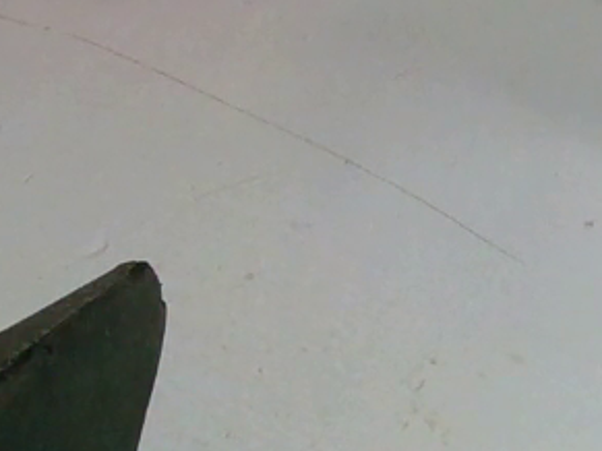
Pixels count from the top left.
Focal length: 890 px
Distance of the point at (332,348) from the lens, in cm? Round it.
Its depth is about 33 cm.
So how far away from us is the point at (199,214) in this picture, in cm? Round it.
I'd estimate 32 cm.
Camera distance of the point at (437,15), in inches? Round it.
About 14 in.
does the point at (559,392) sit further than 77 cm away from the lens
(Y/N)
N
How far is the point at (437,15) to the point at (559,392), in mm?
Looks like 161 mm.
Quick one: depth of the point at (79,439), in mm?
It's 121 mm away.
